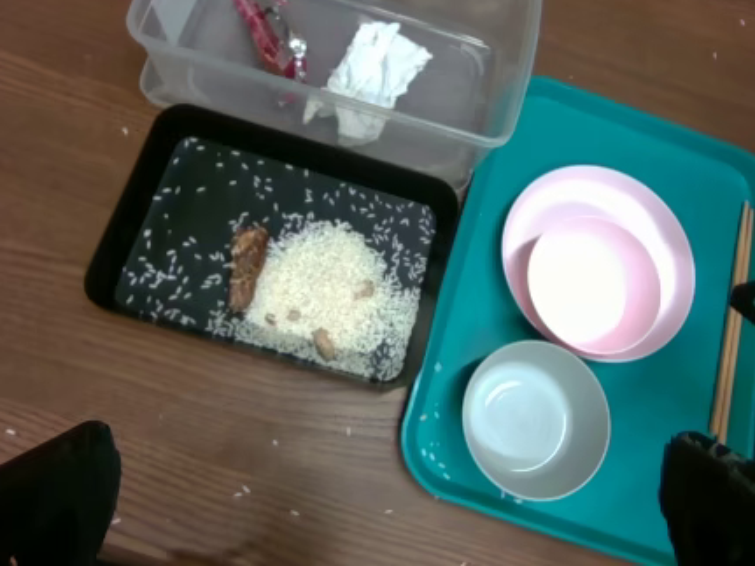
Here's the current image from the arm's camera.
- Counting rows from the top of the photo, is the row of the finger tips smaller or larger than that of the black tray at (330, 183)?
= larger
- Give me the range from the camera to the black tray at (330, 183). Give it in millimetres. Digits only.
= 522
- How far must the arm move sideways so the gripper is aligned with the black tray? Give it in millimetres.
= left by 58
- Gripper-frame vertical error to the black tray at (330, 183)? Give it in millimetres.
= down by 101
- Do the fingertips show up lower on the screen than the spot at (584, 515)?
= no
